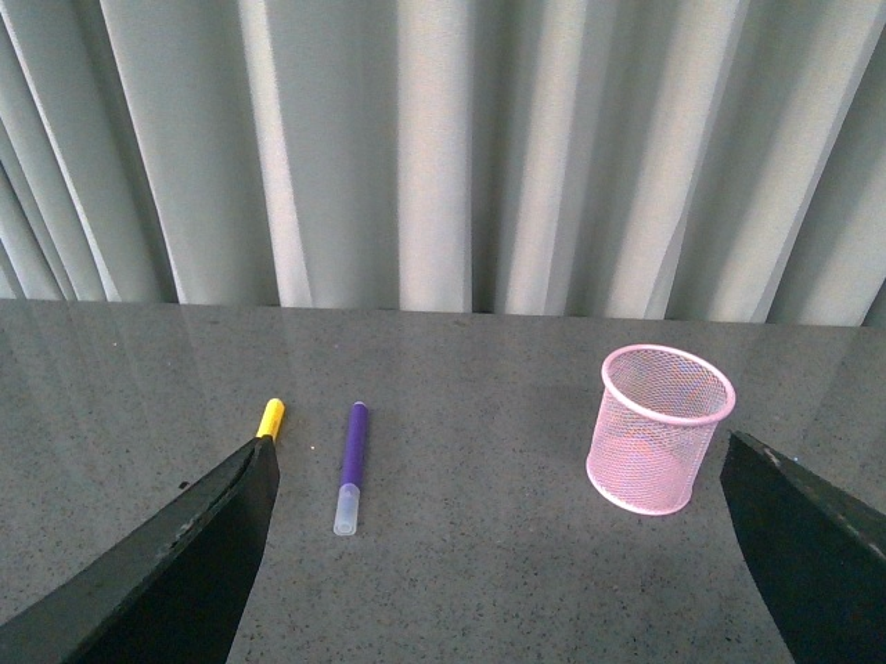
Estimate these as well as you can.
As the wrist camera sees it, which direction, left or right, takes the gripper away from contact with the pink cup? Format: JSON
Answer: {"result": "left"}
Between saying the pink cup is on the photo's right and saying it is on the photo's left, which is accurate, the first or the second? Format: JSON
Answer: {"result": "the first"}
